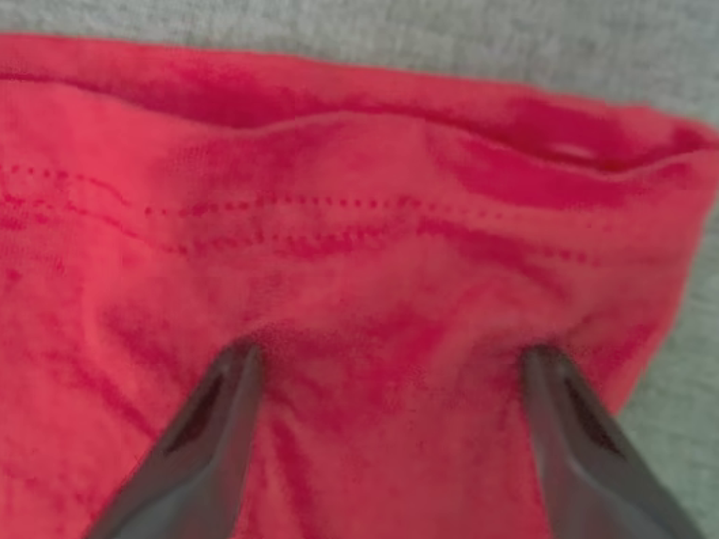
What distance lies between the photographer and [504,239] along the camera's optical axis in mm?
101

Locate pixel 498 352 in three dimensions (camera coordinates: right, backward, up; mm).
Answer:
(22, -105, -13)

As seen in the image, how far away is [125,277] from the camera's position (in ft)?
0.347

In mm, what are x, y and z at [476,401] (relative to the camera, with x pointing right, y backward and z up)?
(19, -107, -22)

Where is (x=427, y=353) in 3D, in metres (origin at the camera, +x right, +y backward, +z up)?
(0.011, -0.106, -0.014)

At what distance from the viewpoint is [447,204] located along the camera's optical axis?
0.331 ft

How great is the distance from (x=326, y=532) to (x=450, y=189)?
5.9cm

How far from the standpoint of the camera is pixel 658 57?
101mm

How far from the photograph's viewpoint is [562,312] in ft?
0.335

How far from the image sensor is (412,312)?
0.105 meters

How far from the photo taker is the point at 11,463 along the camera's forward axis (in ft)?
0.351

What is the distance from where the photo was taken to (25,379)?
0.360 ft

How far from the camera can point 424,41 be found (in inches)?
4.12
